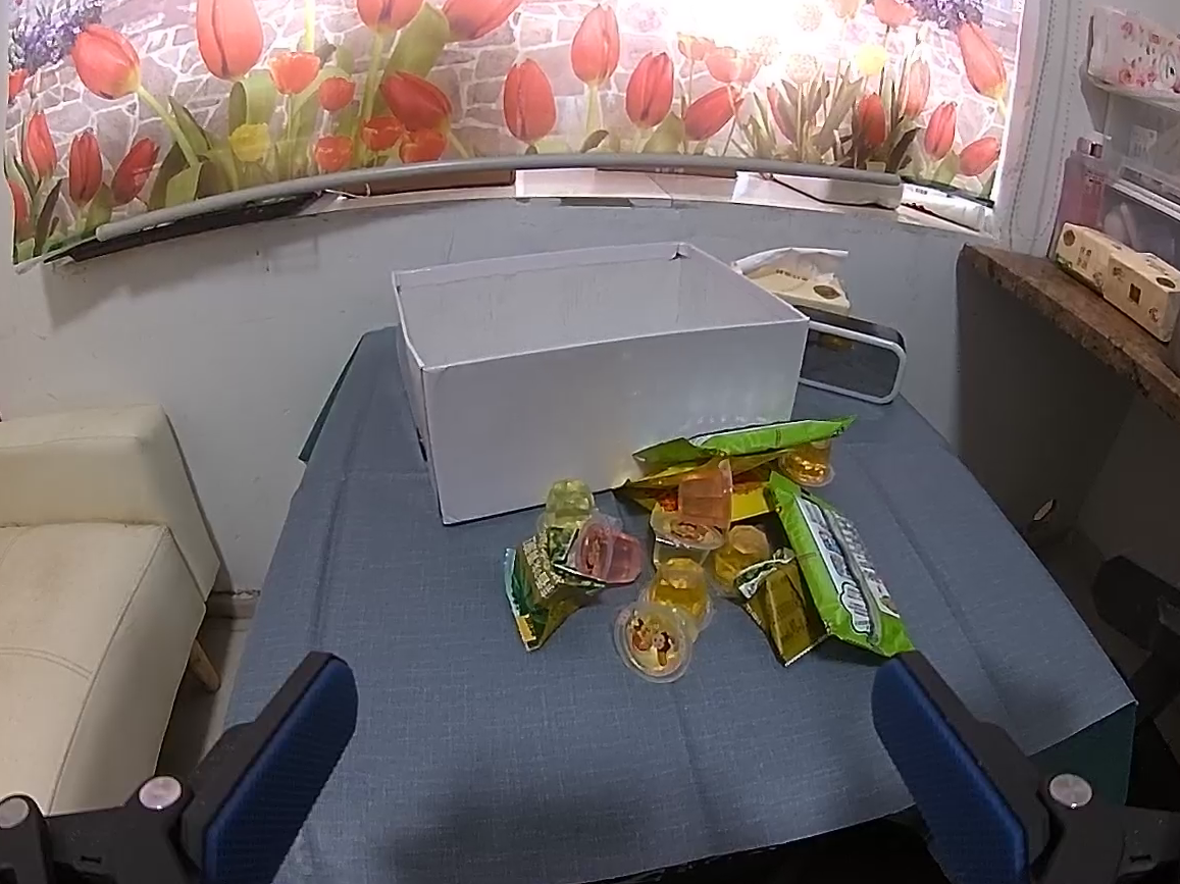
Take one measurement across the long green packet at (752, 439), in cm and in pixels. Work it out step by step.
Real span ~ 15.4 cm
Opposite edges: (634, 454), (845, 429)
Apparent span = sqrt((845 - 634)**2 + (454 - 429)**2) = 212 px
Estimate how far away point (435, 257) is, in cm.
72.9
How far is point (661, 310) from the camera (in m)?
0.629
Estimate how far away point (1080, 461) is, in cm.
115.4
